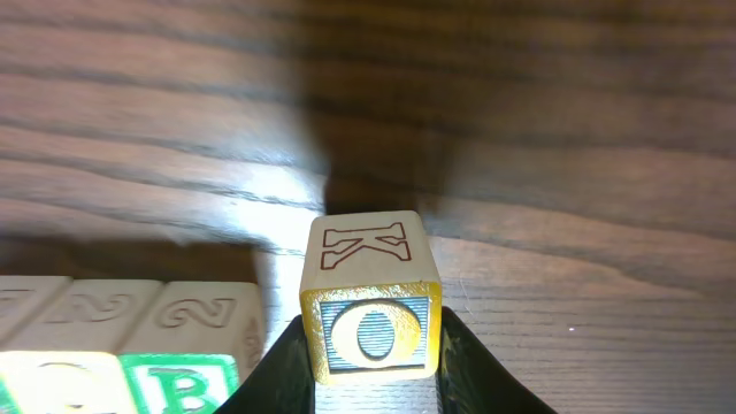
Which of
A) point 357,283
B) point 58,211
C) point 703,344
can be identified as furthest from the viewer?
point 703,344

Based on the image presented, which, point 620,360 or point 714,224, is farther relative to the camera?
point 620,360

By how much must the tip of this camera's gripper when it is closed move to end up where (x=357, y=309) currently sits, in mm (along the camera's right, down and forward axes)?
(-1, -12, -13)

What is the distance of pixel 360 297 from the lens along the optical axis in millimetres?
82

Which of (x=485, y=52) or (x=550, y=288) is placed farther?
(x=550, y=288)

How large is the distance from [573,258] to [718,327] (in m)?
0.069

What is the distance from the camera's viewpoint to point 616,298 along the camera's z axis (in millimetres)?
129

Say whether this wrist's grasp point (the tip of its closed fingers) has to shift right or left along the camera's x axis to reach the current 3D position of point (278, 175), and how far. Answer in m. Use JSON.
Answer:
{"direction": "left", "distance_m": 0.024}

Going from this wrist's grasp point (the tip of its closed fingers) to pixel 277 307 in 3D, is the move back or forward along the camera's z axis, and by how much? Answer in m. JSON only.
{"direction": "forward", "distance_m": 0.033}

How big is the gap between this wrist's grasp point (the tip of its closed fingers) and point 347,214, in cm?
3.7

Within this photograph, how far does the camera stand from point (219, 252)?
0.118m

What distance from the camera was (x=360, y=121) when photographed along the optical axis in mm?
100

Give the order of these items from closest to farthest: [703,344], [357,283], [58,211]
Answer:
1. [357,283]
2. [58,211]
3. [703,344]

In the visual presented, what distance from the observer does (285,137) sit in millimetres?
102

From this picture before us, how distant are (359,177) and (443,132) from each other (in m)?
0.026

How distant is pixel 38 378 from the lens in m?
0.098

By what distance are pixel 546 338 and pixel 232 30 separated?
143 millimetres

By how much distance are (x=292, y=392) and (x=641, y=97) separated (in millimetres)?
112

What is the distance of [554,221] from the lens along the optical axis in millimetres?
115

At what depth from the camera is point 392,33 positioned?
91mm

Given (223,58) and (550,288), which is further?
(550,288)

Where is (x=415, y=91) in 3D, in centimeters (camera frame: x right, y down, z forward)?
(1.3, -3.0, 9.7)

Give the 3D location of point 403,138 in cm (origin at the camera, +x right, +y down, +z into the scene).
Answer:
(1.1, -1.8, 10.3)

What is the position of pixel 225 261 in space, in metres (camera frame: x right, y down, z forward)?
(-0.044, 0.018, 0.119)

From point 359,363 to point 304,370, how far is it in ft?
0.049

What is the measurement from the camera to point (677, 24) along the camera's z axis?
91 millimetres

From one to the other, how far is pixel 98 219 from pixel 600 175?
0.150m
